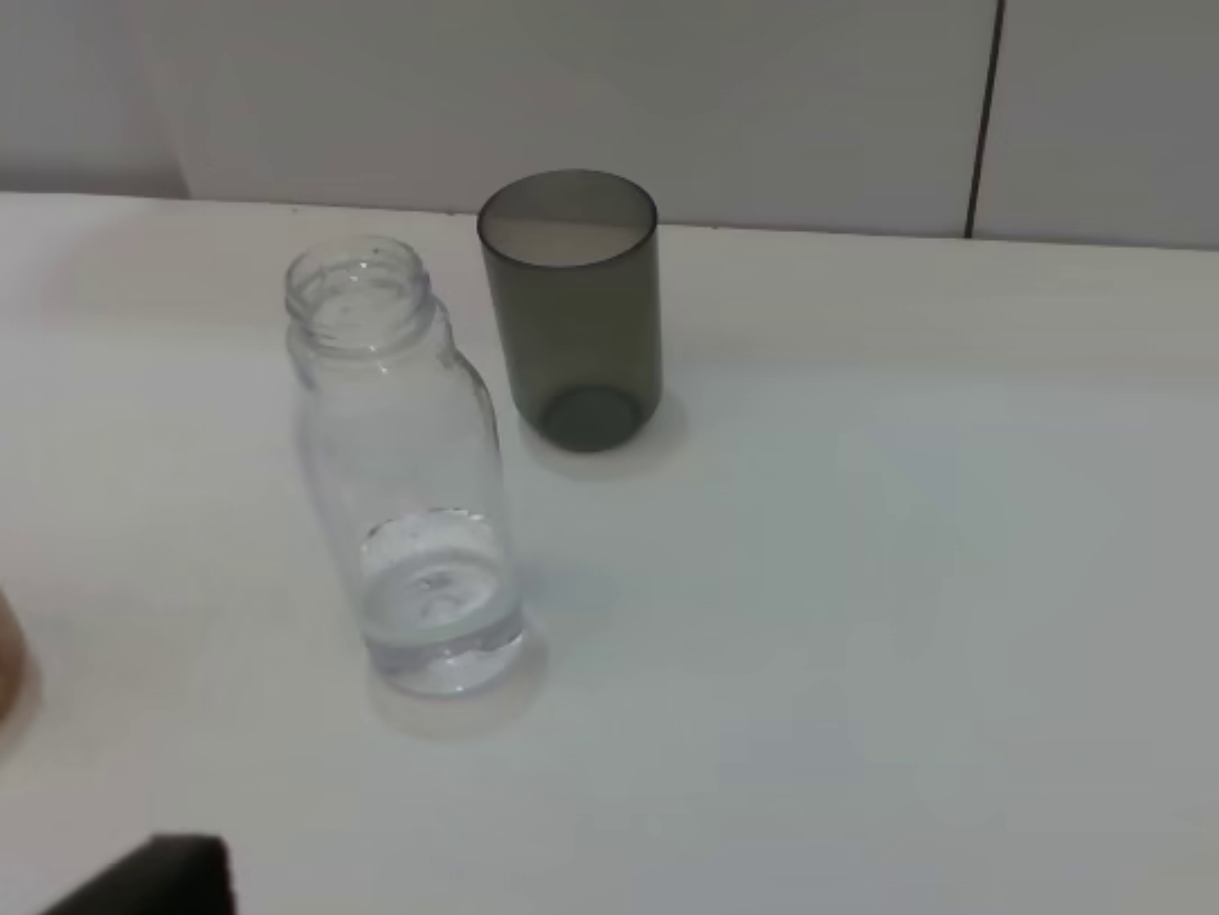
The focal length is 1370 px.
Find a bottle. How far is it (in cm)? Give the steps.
Position in the image: (417, 470)
Edges: (308, 487), (500, 448)
Span in the image = sqrt((500 - 308)**2 + (487 - 448)**2) = 196 px
True span ~ 5.6 cm
Distance from the camera = focal length * true span / span in the image = 1370 * 5.6 / 196 = 39.1 cm
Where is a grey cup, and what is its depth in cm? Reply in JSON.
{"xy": [576, 302], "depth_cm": 49.0}
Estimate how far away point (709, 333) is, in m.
0.601
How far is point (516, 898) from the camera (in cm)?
40.6
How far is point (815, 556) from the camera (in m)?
0.505
